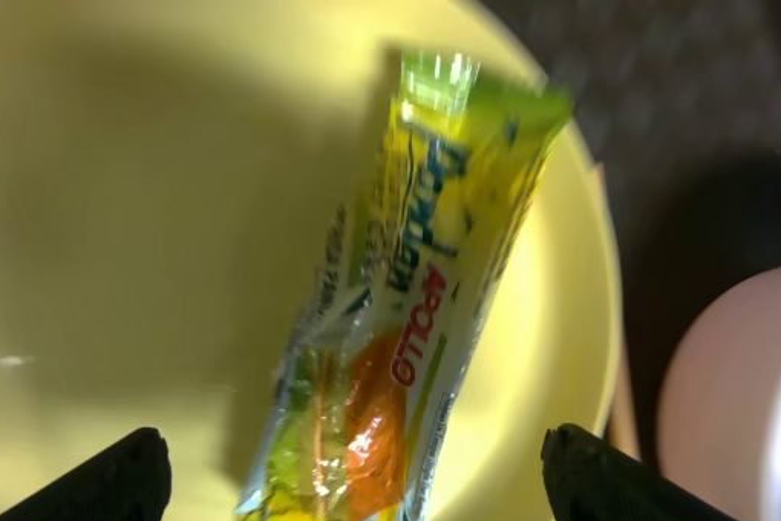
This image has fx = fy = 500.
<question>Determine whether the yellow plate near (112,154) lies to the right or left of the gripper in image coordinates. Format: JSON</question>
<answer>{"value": "left"}</answer>
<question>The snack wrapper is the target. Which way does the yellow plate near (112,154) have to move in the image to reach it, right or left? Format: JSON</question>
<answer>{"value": "right"}</answer>
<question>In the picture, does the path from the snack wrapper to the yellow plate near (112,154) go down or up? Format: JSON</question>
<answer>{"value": "up"}</answer>
